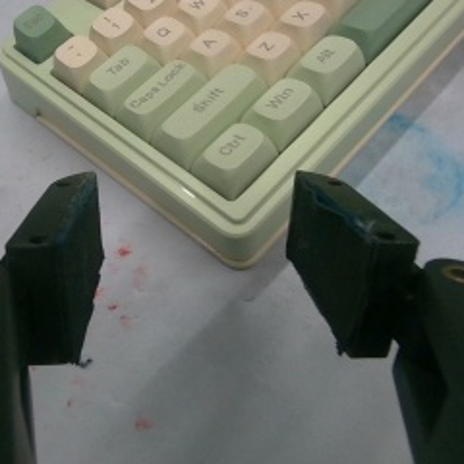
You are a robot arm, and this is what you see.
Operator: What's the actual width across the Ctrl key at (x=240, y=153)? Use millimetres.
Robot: Close to 22mm.
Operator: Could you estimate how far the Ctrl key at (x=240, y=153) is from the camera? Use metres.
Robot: Its depth is about 0.127m.
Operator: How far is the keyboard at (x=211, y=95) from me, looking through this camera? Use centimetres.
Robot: Roughly 13.9cm from the viewpoint.
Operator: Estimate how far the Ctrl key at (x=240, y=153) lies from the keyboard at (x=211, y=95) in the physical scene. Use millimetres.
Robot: About 26mm apart.
